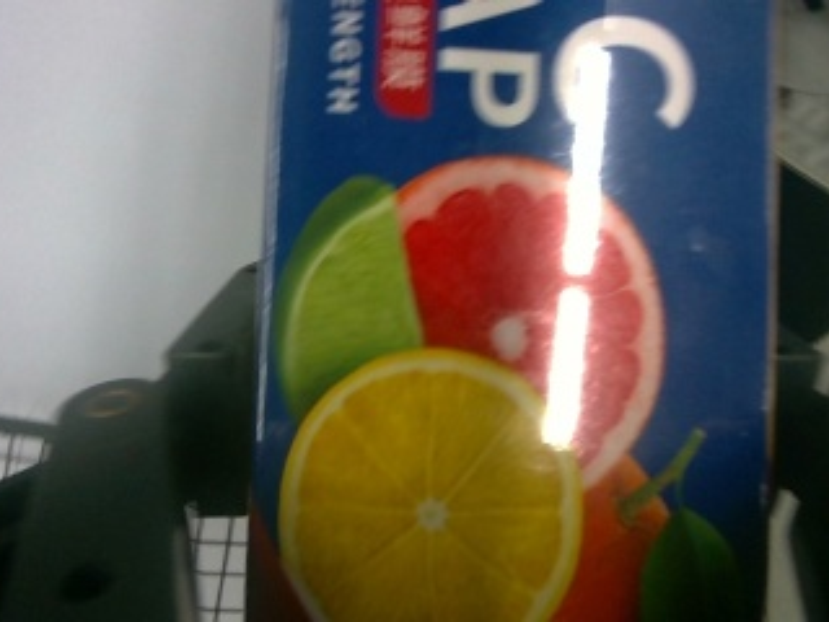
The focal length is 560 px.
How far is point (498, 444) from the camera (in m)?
0.056
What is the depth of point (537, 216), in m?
0.061
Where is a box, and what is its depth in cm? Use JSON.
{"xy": [516, 327], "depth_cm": 5.8}
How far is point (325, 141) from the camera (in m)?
0.061
